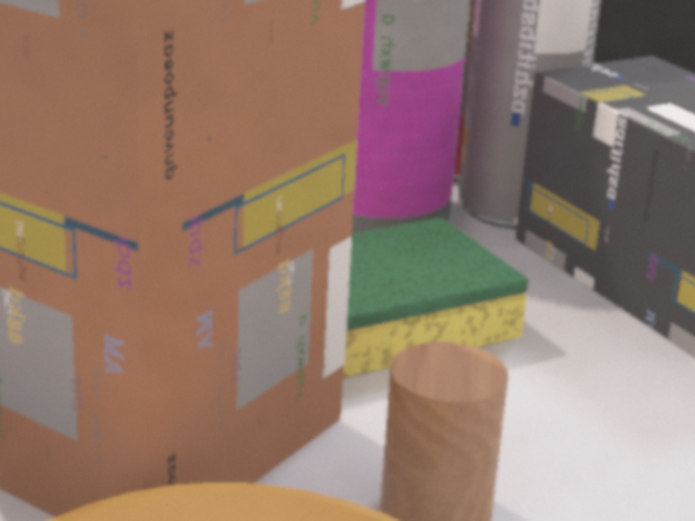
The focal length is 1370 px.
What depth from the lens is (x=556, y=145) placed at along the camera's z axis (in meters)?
0.57

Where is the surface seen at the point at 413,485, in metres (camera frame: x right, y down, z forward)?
(0.019, 0.066, 0.401)

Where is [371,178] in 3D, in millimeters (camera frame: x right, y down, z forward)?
(10, -35, 579)

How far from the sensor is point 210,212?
1.210 ft

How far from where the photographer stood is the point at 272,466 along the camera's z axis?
0.44 meters

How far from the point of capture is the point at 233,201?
0.38 meters

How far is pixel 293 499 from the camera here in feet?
1.22

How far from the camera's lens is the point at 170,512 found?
370mm

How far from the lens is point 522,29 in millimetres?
577

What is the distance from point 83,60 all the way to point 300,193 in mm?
90

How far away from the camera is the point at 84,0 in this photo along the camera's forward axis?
329 millimetres

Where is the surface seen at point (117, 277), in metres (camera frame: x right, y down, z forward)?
(-0.060, 0.004, 0.356)

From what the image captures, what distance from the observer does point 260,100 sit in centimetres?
37.4
